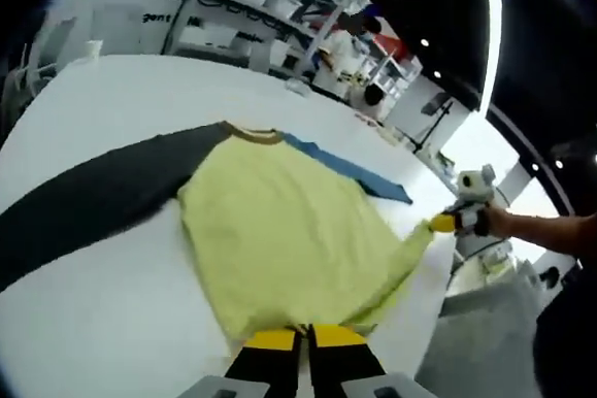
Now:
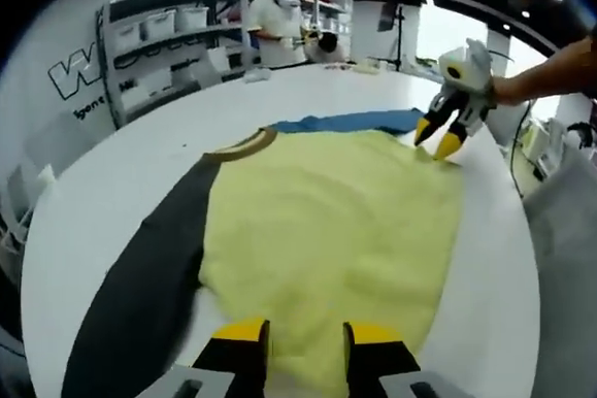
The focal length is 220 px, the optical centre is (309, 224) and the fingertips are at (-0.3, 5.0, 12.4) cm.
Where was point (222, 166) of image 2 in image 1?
[231, 137]
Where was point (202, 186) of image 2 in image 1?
[211, 140]
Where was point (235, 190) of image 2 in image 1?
[231, 157]
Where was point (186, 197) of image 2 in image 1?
[196, 140]
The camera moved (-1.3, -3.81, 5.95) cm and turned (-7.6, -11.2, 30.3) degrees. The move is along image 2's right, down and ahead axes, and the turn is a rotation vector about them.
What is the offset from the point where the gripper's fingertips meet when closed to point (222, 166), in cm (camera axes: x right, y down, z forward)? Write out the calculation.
Match in image 1: (231, 137)
Lens distortion: too large to triangulate
Depth by eye ≈ 27.3 cm
Right of the camera ≈ -11.8 cm
Down from the camera ≈ -7.8 cm
Offset = (right, down, depth) - fingertips = (-11.8, -7.8, 27.3) - (-0.3, 5.0, 12.4) = (-11.5, -12.8, 14.9) cm
Between the fingers? no
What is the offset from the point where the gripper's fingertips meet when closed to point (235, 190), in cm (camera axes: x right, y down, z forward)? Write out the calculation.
Match in image 1: (231, 157)
Lens distortion: small
Corrected for the turn = (231, 157) rotated by (7.6, 11.2, -30.3) degrees = (244, 168)
Disparity in y = 168 - 190 = -22 px
Pixels from centre = 168 - 224 = -56 px
Depth = (focal length · move down - pixels from centre · move ahead) / disparity = (220 · (-3.81) - (-56) · 5.95) / (-22) = (-838.2 - (-333.2)) / (-22) = -505 / (-22) = 23.0 cm
Right of the camera ≈ -8.1 cm
Down from the camera ≈ -3.7 cm
Offset = (right, down, depth) - fingertips = (-8.1, -3.7, 23.0) - (-0.3, 5.0, 12.4) = (-7.8, -8.7, 10.6) cm
Between the fingers? no
